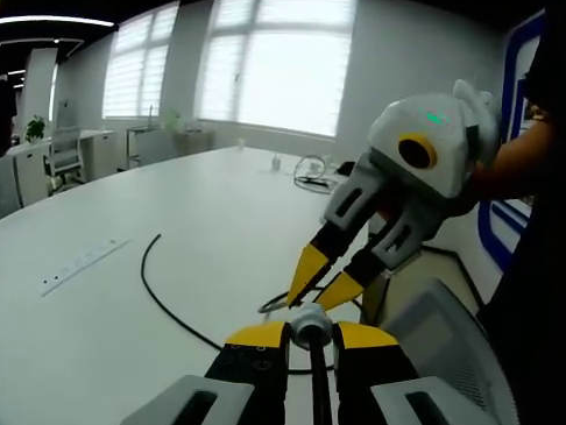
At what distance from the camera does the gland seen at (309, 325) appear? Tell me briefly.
Roughly 104 millimetres from the viewpoint.

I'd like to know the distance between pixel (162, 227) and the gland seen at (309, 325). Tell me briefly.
I'd say 657 millimetres.

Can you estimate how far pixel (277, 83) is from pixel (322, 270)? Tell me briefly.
~2518 millimetres

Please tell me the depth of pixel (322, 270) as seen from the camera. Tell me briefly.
The depth is 180 millimetres.

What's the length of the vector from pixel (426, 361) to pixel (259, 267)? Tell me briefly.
roughly 401 millimetres

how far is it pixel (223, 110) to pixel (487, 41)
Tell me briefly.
Roughly 2986 millimetres in a straight line.

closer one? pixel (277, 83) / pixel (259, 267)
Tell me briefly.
pixel (259, 267)

